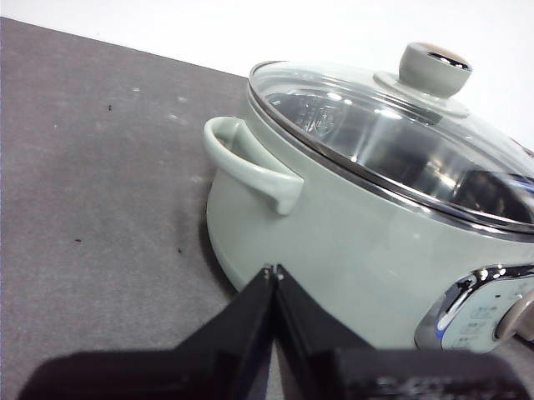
- depth at the knob at (430, 70): 24.0 cm
- gripper opening for the knob at (430, 70): 4.3 cm
